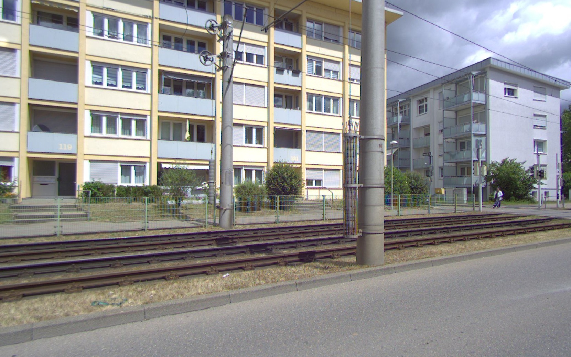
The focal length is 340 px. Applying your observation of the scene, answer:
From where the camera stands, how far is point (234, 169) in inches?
878

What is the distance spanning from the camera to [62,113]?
717 inches

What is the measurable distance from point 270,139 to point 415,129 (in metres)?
30.3

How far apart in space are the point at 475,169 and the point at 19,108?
26225mm

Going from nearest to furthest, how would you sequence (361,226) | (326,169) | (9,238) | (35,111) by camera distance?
(361,226) → (9,238) → (35,111) → (326,169)

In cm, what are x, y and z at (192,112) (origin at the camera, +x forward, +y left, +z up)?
(2053, 570, 390)

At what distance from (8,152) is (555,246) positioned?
71.9ft

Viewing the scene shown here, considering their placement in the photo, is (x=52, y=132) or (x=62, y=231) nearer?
(x=62, y=231)

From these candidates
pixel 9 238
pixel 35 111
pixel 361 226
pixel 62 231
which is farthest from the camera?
pixel 35 111

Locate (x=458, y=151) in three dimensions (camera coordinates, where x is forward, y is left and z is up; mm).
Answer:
(36742, -18261, 2769)

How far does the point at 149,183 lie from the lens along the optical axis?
19267 millimetres

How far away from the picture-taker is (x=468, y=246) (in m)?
8.19

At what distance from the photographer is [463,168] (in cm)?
3848

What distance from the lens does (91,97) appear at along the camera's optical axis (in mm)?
18092

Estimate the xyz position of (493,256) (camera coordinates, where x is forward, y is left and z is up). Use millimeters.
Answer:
(6928, -4141, -1494)

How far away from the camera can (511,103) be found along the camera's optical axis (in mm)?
36980

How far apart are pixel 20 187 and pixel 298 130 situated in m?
16.6

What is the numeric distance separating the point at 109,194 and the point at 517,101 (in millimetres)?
40298

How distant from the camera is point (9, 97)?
53.9 ft

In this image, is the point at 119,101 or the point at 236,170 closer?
the point at 119,101

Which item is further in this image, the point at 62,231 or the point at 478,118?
the point at 478,118

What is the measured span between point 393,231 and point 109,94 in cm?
1640

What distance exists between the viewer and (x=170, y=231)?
33.9 ft
